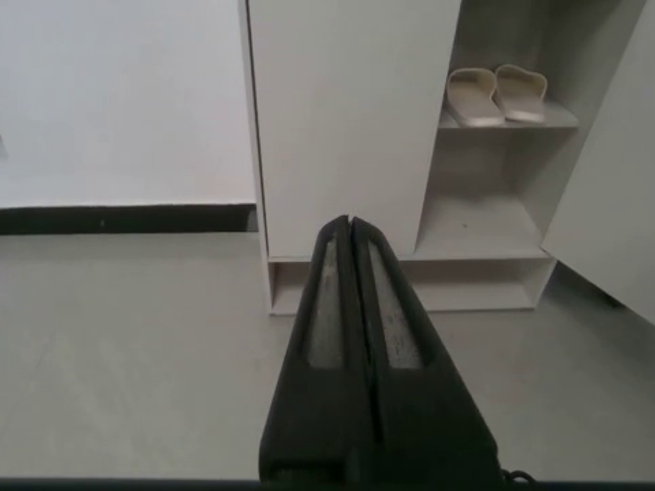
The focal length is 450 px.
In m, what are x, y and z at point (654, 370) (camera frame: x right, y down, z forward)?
(0.632, 0.242, 0.882)

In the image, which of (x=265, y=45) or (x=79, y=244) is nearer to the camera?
(x=265, y=45)

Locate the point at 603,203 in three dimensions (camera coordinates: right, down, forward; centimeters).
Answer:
(46.1, -7.0, 76.3)

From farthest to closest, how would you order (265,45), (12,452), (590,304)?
(590,304), (12,452), (265,45)

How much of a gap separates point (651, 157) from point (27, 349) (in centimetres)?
114.9

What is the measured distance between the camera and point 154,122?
3.206 feet

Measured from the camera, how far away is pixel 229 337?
2.985ft

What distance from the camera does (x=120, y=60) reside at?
89.4cm

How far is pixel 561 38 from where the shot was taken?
86.6cm

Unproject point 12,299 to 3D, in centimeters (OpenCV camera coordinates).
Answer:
(-70.4, 12.0, 97.2)

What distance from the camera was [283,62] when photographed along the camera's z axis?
24.11 inches

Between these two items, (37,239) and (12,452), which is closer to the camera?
(12,452)

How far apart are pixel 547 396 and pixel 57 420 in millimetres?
886

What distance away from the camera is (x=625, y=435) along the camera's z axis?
30.91 inches

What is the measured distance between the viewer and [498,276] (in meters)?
1.044

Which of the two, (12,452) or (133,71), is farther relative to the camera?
(133,71)

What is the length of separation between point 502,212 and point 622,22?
1.330 ft

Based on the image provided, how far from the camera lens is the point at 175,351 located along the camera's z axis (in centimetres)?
88.0

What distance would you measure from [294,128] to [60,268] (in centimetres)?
73.2

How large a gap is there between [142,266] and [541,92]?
925 millimetres

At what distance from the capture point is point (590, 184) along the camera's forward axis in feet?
2.540

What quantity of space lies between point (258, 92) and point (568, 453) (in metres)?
0.769

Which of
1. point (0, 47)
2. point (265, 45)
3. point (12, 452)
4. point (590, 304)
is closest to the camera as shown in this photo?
point (265, 45)
